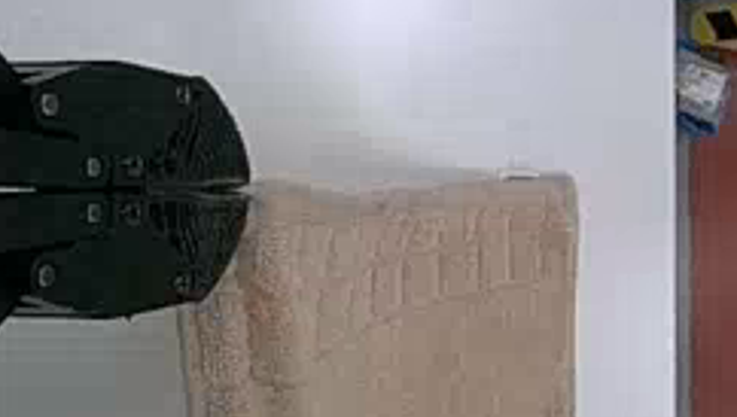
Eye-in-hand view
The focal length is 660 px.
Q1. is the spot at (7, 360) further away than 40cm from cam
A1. No

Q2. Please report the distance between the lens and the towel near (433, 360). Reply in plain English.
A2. The distance from the camera to the towel near (433, 360) comes out to 36.7cm.

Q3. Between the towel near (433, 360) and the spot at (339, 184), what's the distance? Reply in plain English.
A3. A straight line from the towel near (433, 360) to the spot at (339, 184) would be 11.0cm long.

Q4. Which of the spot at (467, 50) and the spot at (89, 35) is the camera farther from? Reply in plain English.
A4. Of the spot at (467, 50) and the spot at (89, 35), the one with the larger depth is the spot at (467, 50).

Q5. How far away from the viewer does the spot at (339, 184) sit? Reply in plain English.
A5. In this image, the depth of the spot at (339, 184) is roughly 36.1cm.

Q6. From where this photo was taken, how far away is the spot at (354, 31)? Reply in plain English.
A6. From where the picture was taken, the spot at (354, 31) is about 36.1cm away.

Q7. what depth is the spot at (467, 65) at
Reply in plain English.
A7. The depth of the spot at (467, 65) is 40.7cm.

